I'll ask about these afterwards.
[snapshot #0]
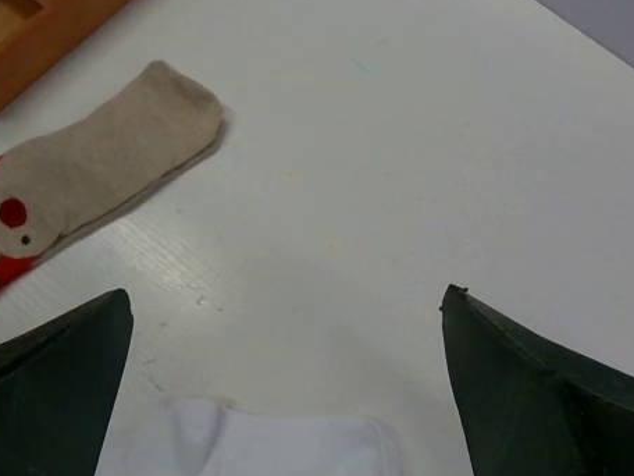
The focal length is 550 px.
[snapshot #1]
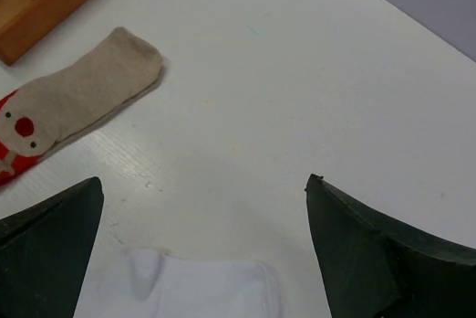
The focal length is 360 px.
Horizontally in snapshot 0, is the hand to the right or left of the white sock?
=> right
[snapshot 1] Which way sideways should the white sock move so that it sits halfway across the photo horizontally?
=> right
